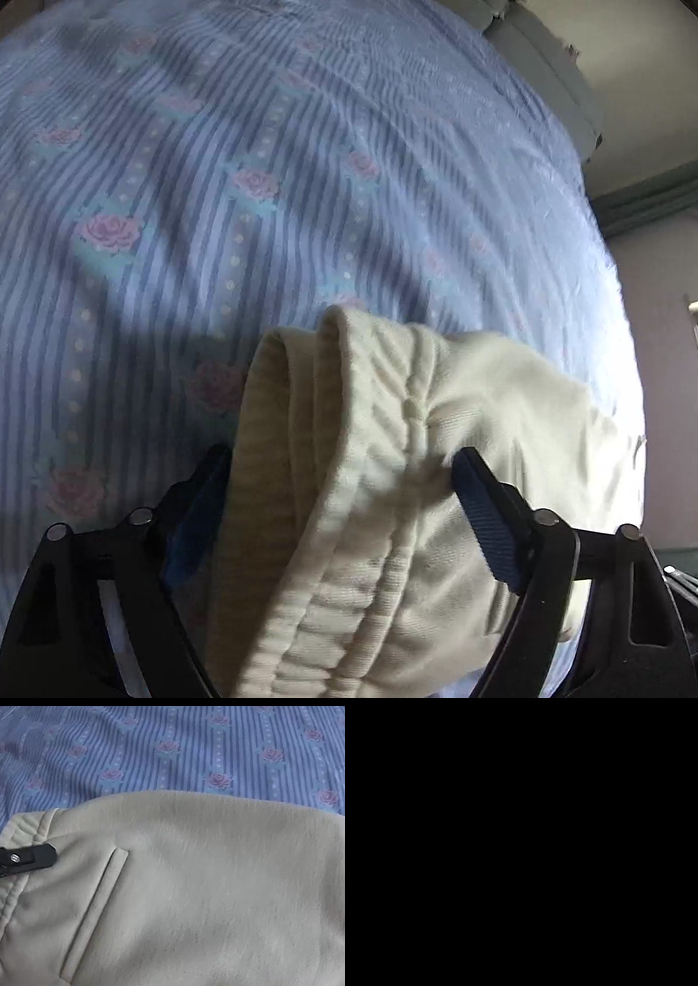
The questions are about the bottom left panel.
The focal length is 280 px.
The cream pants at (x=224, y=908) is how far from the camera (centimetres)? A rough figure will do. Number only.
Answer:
19
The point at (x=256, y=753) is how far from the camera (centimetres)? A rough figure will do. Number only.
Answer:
27
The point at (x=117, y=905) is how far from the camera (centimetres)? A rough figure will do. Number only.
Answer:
20
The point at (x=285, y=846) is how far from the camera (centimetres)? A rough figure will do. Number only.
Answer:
20
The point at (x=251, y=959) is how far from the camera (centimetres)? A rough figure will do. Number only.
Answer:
17
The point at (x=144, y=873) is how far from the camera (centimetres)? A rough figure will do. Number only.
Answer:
21
